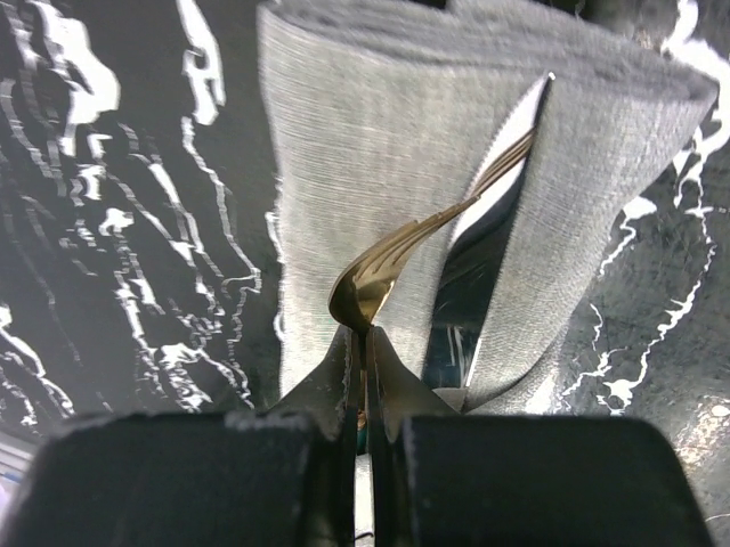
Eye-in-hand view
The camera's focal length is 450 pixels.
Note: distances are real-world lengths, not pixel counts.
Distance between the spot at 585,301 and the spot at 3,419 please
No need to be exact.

~18 inches

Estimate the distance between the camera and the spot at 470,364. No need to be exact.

~6 inches

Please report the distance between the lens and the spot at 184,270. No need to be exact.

~8 inches

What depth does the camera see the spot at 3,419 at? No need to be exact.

~15 inches

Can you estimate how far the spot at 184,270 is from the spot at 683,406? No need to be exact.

~8 inches

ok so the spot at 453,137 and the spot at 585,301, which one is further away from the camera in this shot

The spot at 585,301

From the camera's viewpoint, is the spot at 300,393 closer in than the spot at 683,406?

Yep

